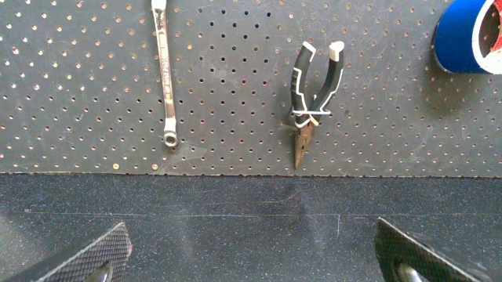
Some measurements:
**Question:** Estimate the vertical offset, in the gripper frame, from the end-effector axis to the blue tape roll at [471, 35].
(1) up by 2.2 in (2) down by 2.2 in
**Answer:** (1)

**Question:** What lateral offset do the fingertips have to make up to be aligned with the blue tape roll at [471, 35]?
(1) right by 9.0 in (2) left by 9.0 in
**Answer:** (1)

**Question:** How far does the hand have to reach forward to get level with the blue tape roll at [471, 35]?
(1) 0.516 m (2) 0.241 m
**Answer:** (2)

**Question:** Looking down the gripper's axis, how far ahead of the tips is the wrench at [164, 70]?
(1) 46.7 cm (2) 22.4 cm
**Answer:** (2)

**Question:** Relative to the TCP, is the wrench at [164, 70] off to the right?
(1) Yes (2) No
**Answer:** (2)

